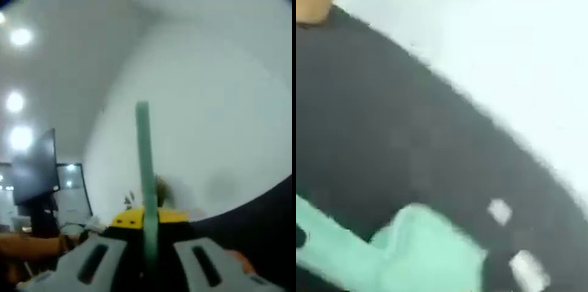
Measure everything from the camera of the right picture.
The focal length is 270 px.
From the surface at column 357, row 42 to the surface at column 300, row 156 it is 24.7 centimeters.
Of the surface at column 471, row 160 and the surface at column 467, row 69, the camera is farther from the surface at column 467, row 69.
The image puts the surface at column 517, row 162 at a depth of 51.1 centimeters.
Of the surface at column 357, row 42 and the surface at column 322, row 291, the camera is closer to the surface at column 322, row 291.
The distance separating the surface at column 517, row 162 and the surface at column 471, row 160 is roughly 17.6 centimeters.
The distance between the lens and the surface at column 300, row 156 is 17.8 centimeters.
